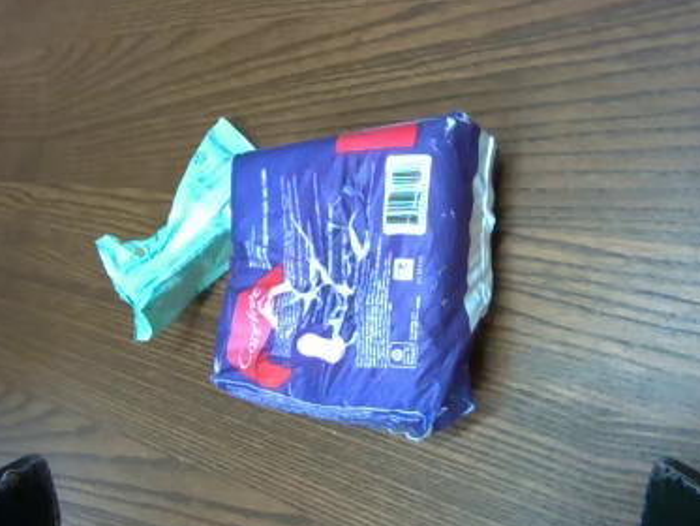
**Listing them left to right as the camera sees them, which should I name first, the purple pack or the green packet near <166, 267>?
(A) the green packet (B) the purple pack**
(A) the green packet

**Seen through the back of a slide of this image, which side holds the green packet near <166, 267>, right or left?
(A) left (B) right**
(B) right

